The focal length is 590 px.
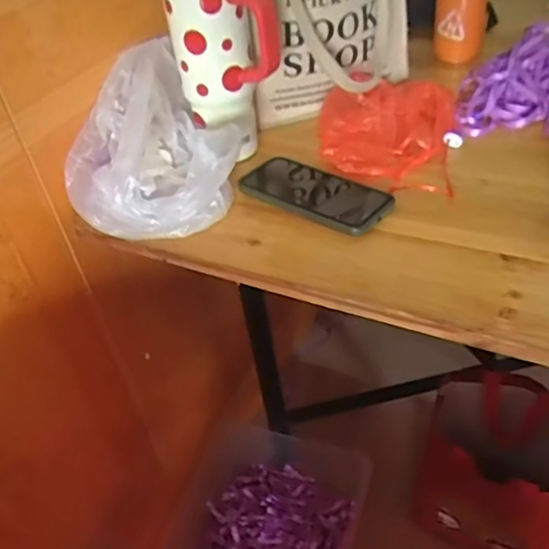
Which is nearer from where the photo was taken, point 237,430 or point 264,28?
point 264,28

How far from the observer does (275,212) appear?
2.101ft

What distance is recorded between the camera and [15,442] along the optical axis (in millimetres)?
707

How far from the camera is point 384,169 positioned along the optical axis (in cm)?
67.9

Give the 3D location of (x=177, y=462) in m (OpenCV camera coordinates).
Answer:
(-0.172, 0.333, 1.054)

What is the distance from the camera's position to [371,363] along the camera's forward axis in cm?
138.2

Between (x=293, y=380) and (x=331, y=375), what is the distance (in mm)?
99

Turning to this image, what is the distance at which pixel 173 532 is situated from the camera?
105.3 centimetres

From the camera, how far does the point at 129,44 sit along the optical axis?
2.417 ft

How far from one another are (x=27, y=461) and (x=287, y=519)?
20.32 inches

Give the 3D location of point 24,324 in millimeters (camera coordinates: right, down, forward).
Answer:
(-282, 56, 677)

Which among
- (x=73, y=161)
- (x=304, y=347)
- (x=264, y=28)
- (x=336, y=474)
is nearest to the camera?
(x=264, y=28)

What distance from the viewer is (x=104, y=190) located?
0.63 metres

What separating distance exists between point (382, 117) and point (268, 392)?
1.944 feet

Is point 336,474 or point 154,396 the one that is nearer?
point 154,396

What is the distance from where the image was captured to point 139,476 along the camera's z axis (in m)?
0.97

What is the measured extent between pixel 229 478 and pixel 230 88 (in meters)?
0.80

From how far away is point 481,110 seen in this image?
74.7cm

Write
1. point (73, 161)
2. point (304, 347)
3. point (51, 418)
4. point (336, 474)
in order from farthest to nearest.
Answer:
point (304, 347) > point (336, 474) > point (51, 418) > point (73, 161)

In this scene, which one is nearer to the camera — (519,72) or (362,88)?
(362,88)

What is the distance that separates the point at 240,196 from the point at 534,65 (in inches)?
16.95

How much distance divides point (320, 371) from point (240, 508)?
1.376 ft

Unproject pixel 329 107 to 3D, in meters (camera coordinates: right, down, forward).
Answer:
(0.067, -0.204, 0.726)
